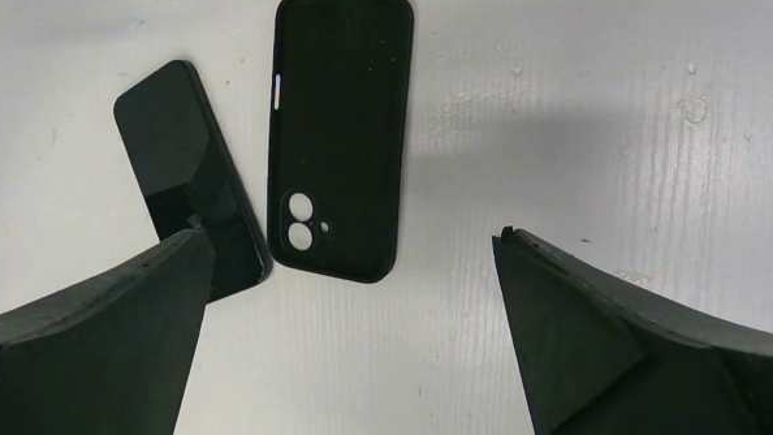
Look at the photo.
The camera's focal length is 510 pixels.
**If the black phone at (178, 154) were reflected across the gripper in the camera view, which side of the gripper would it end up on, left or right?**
Right.

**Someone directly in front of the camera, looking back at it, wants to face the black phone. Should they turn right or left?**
Right.

